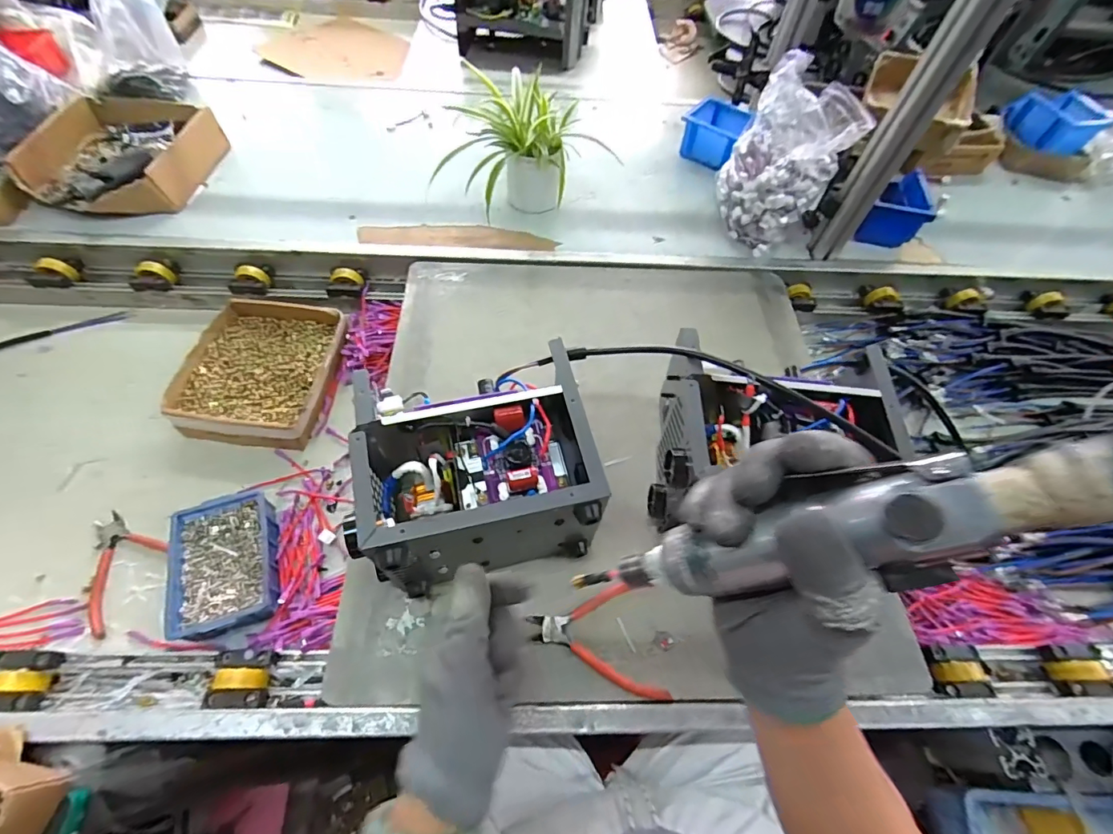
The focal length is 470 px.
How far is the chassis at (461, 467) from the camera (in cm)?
48.2
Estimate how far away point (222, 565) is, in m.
0.518
